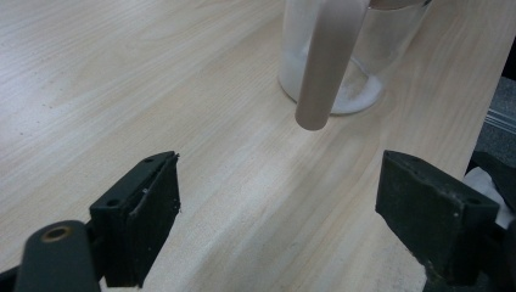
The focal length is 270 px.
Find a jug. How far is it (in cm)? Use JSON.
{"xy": [348, 37], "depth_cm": 10.8}
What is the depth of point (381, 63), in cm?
15.8
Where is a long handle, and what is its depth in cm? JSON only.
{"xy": [341, 15], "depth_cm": 10.3}
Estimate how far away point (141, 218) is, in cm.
7.0
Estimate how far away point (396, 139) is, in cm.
17.6
